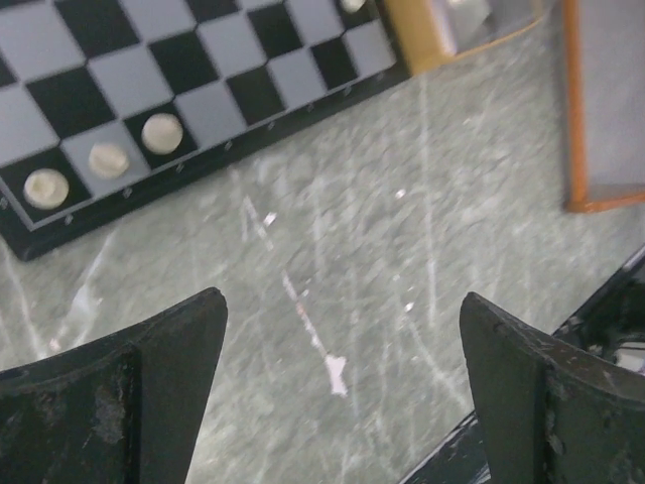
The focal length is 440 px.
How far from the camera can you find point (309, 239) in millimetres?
320

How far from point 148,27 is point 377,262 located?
0.219 metres

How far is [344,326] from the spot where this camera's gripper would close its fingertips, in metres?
0.194

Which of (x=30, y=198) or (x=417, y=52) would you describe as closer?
(x=30, y=198)

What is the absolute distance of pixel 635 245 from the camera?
1.705 ft

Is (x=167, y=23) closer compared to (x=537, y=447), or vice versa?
(x=537, y=447)

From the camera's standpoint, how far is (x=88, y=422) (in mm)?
76

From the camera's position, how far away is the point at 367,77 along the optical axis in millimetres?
314

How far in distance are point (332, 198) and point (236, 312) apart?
0.349 feet

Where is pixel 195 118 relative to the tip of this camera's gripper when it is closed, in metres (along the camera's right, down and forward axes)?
(-0.081, -0.091, 0.114)

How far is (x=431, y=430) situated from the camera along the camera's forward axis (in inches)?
15.15

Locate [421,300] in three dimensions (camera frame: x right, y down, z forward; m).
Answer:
(0.086, 0.051, 0.370)

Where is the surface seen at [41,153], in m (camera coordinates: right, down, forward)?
(-0.142, -0.045, 0.233)

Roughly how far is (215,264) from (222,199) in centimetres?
4.3

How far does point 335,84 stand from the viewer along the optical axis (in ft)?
0.992

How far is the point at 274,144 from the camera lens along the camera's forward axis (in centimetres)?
30.4

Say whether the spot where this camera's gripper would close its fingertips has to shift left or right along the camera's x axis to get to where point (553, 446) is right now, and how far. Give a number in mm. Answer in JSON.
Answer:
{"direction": "right", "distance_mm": 34}

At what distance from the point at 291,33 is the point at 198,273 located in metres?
0.167

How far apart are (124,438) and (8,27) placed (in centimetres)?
22.7

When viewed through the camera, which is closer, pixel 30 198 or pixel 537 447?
pixel 537 447

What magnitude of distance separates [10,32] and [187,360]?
8.12 inches

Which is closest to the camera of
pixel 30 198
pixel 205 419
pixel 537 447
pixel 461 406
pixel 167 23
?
pixel 537 447

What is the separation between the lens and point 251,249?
30.1cm

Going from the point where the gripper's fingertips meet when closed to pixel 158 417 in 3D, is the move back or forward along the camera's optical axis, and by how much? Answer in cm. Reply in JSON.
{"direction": "back", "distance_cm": 4.8}

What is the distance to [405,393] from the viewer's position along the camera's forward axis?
1.210 feet

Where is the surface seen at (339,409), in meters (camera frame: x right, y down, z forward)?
(0.014, 0.132, 0.340)

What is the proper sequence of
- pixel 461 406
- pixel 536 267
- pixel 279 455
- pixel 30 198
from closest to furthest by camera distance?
pixel 30 198
pixel 279 455
pixel 461 406
pixel 536 267
